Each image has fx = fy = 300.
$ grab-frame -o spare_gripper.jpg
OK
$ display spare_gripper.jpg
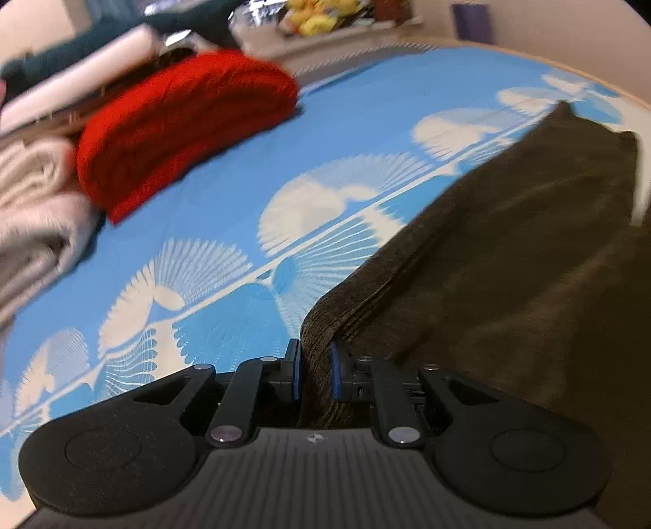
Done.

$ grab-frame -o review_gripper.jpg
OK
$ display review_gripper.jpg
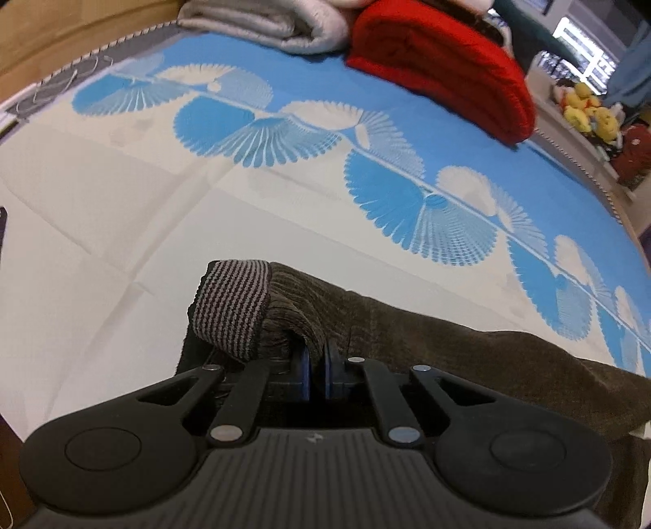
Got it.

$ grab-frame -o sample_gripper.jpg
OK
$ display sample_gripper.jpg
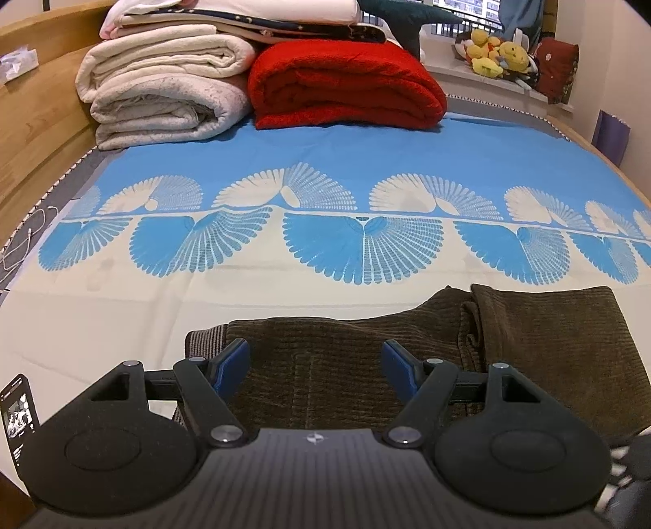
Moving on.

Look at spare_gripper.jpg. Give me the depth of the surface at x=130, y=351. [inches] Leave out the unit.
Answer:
12.9
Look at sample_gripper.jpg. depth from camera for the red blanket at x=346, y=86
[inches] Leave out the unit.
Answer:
27.1
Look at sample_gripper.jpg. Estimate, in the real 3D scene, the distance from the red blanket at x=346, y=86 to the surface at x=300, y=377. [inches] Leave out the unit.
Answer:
28.4
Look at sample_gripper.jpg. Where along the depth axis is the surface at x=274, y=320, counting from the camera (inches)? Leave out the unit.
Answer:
12.5
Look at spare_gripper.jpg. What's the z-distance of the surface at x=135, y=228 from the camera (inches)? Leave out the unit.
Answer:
21.8
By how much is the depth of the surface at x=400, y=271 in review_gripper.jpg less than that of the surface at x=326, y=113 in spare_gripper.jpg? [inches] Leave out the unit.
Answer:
12.8
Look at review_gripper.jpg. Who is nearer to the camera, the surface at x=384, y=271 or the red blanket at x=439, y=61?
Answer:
surface at x=384, y=271
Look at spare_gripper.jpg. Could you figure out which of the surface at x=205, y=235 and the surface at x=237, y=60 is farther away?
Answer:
surface at x=237, y=60
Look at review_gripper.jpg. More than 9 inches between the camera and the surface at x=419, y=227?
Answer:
Yep.
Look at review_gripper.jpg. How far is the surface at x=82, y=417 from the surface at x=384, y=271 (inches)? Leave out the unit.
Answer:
12.3
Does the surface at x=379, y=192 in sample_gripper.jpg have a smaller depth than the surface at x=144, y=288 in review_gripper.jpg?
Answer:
Nope.
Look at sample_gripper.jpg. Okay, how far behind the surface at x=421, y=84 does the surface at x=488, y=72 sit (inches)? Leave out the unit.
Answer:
12.5
